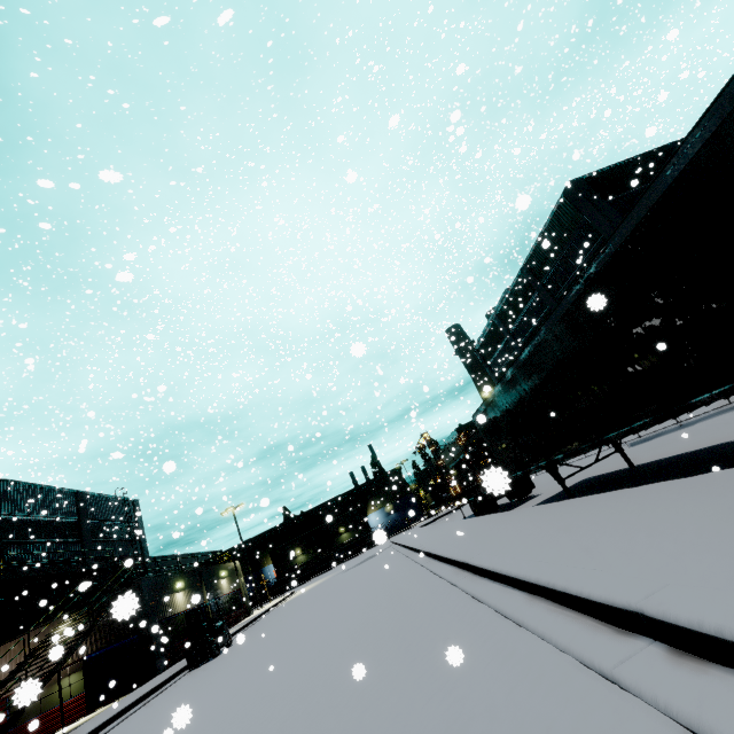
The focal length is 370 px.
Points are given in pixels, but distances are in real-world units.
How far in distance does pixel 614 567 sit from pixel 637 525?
114 centimetres

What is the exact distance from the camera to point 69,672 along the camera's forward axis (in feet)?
64.4

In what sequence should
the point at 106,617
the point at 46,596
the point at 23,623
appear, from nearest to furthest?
the point at 106,617 → the point at 23,623 → the point at 46,596

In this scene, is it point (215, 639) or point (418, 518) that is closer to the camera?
point (215, 639)

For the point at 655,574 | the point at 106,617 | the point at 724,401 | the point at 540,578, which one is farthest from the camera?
the point at 106,617

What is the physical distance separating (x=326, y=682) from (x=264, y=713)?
1.03m

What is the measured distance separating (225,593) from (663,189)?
124 ft

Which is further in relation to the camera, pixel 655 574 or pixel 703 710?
pixel 655 574

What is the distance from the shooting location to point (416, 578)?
10.0 meters

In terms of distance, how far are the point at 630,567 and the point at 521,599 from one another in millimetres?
1603

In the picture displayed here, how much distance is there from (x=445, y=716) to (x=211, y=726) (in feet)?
17.8

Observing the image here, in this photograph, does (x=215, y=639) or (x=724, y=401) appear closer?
(x=724, y=401)

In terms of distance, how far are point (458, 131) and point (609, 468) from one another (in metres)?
13.2

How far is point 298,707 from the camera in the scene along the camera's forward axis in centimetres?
490

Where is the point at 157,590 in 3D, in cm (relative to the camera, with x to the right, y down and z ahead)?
(-1289, 1373, 2259)

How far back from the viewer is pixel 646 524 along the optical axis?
4062 mm

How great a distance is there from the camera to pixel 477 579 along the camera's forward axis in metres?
6.31

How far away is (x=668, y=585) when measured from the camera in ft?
8.50

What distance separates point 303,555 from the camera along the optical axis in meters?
61.0

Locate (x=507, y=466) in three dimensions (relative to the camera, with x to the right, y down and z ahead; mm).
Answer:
(5386, 3803, 14070)

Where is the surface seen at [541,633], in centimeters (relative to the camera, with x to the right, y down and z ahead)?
(159, 242, 333)

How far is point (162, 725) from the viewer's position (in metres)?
8.11

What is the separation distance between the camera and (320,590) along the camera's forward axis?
24516 mm
